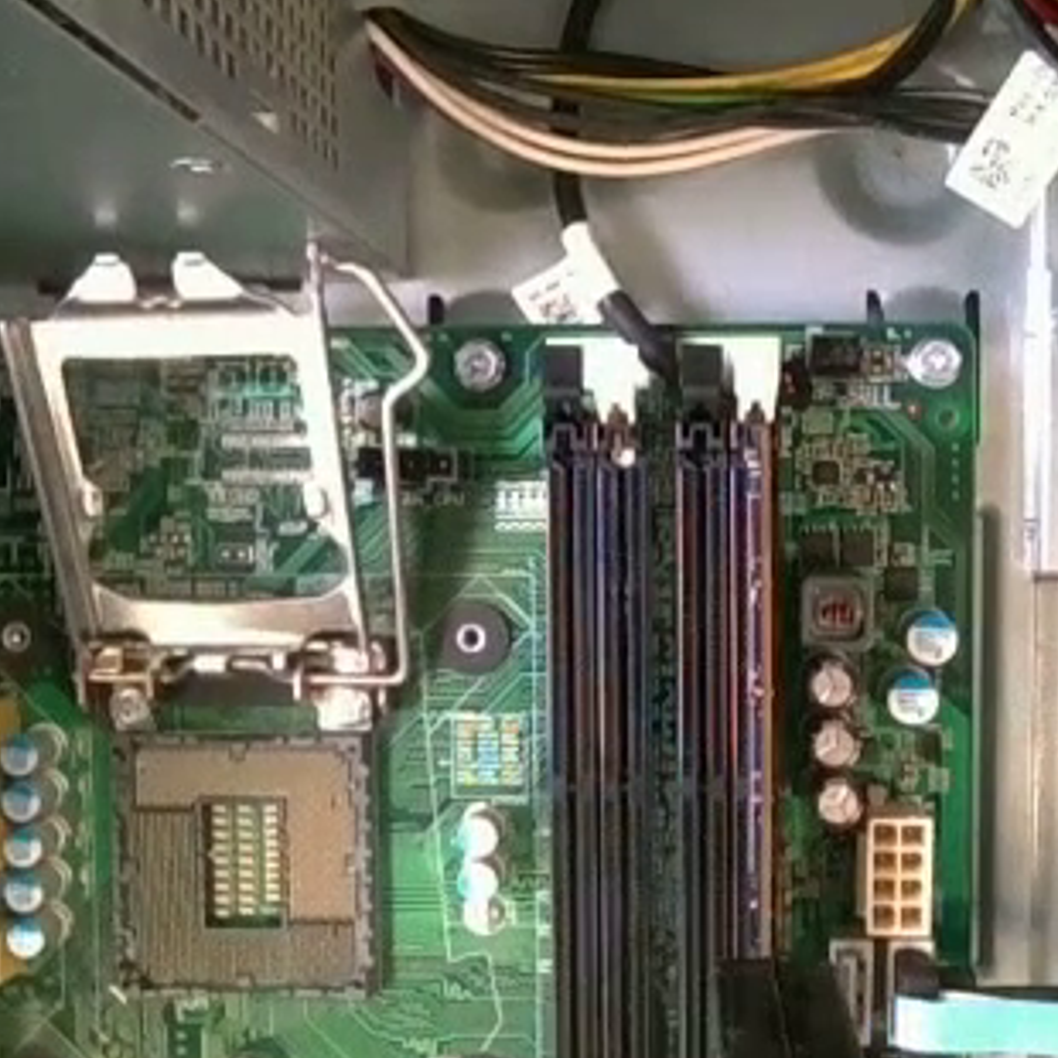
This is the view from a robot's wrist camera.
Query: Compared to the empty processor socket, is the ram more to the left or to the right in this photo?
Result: right
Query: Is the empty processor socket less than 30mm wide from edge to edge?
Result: no
